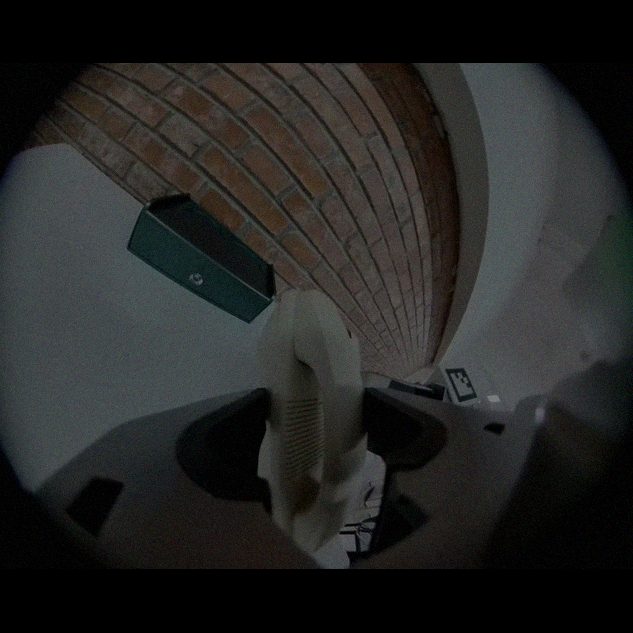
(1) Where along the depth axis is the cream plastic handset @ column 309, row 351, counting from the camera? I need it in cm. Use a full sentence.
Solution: The z-distance from the camera to the cream plastic handset @ column 309, row 351 is 8 cm.
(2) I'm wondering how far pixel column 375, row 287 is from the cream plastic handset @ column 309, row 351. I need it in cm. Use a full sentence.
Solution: From the cream plastic handset @ column 309, row 351 to pixel column 375, row 287 it is 51 cm.
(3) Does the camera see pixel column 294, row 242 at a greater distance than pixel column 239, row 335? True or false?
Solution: true
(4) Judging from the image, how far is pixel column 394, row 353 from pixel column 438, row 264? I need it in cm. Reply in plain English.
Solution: Straight-line distance, pixel column 394, row 353 to pixel column 438, row 264: 76 cm.
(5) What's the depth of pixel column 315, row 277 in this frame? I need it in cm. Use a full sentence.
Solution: From the lens, pixel column 315, row 277 is about 42 cm away.
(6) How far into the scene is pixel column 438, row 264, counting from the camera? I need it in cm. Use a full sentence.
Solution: The depth of pixel column 438, row 264 is 53 cm.
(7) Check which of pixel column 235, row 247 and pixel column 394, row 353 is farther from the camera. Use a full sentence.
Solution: Looking at pixel column 235, row 247 and pixel column 394, row 353, the one further back is pixel column 394, row 353.
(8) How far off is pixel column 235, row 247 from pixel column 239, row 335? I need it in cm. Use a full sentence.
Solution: distance from pixel column 239, row 335 to pixel column 235, row 247 is roughly 18 cm
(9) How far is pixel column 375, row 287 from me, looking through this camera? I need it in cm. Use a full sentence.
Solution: From the viewpoint of this photo, pixel column 375, row 287 is 52 cm away.
